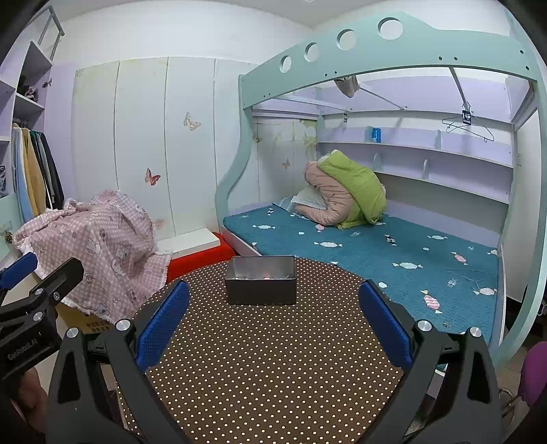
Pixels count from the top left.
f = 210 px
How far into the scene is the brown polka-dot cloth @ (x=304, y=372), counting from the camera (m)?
about 0.260 m
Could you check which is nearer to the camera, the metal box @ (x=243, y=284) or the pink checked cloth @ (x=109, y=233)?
the metal box
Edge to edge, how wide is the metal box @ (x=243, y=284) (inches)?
about 5.4 in
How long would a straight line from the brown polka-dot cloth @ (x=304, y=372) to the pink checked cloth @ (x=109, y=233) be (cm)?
about 93.5 cm
